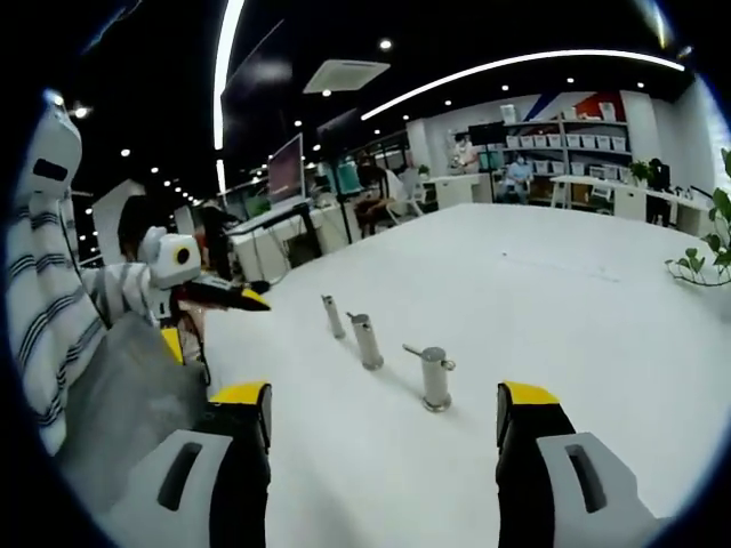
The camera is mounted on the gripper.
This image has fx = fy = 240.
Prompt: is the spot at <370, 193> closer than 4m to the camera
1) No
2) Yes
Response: 2

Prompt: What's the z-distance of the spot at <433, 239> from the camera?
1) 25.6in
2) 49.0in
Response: 1

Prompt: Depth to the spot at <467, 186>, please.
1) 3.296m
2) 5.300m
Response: 1

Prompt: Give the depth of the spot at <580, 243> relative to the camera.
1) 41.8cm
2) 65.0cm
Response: 1

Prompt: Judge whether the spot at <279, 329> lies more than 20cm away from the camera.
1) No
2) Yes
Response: 2

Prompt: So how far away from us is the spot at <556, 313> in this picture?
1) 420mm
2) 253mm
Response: 2

